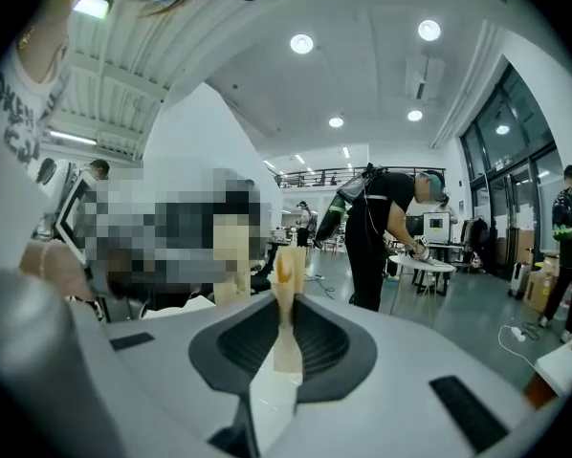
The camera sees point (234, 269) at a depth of 149 mm.
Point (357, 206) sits 988 mm from the camera.
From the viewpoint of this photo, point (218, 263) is 137 mm away.
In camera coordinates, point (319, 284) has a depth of 2155 mm.
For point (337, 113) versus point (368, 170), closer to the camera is point (368, 170).
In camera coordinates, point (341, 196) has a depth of 1066 mm.
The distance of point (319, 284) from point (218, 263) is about 2261 mm.
